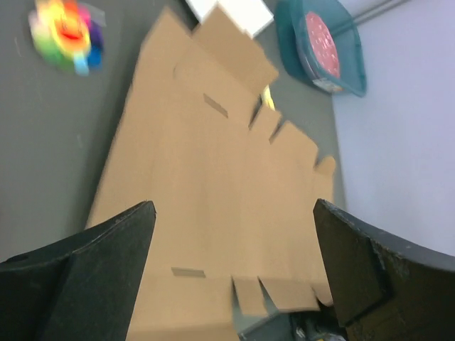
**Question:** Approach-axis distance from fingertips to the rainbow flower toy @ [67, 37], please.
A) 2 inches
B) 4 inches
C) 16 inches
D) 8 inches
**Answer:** D

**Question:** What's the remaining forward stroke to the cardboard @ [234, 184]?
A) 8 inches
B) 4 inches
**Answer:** A

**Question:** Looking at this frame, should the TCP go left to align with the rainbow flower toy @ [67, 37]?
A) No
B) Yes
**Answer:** B

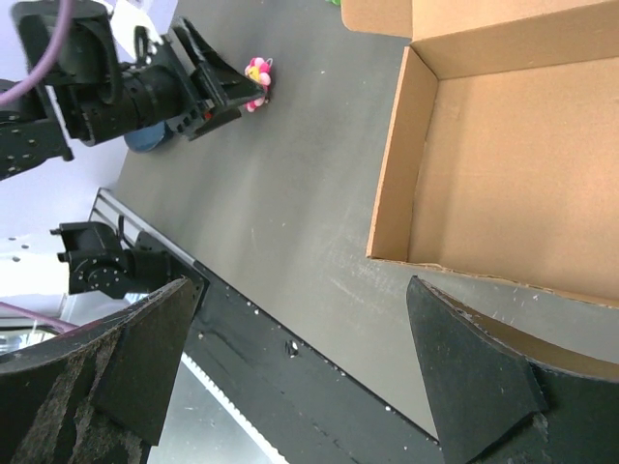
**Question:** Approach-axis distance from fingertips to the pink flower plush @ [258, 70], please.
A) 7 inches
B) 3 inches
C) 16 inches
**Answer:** C

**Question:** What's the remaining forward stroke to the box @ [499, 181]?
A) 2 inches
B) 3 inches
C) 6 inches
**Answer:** C

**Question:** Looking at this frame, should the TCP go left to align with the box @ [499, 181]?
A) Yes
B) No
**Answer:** B

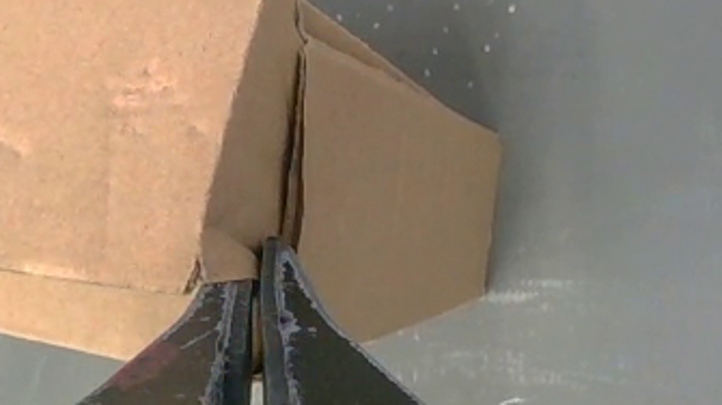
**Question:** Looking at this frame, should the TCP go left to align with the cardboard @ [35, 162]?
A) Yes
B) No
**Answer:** A

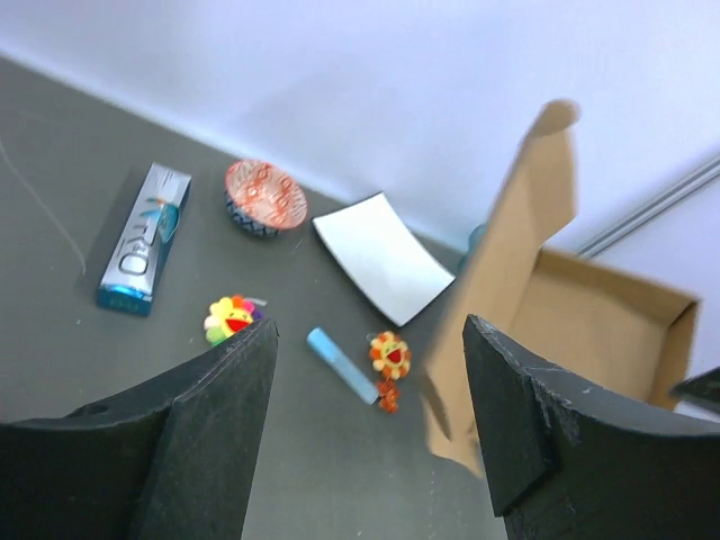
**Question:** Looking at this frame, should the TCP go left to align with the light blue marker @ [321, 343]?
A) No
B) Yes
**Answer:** B

